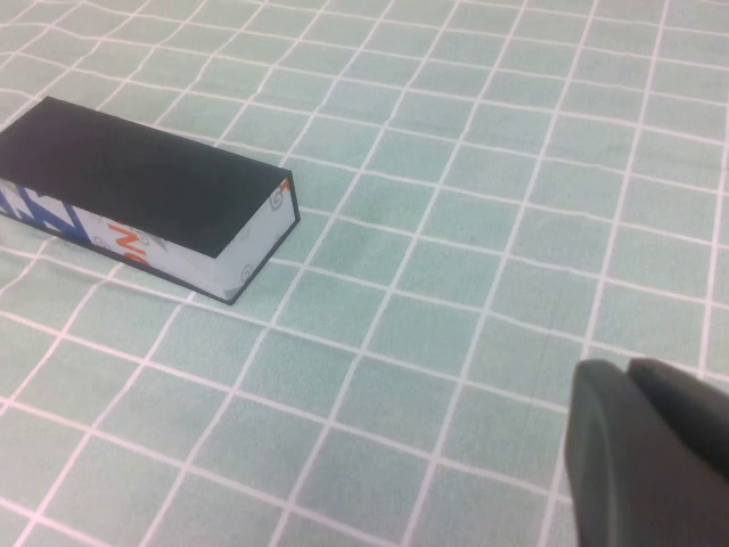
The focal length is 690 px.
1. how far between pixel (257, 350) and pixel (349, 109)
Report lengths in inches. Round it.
Roughly 8 in.
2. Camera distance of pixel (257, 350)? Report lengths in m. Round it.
The camera is 0.34 m from pixel (257, 350).
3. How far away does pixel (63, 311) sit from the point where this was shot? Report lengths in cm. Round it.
38 cm.
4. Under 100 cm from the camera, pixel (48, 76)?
yes
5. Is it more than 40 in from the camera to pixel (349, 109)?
no
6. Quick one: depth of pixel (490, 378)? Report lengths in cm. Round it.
32 cm or so.
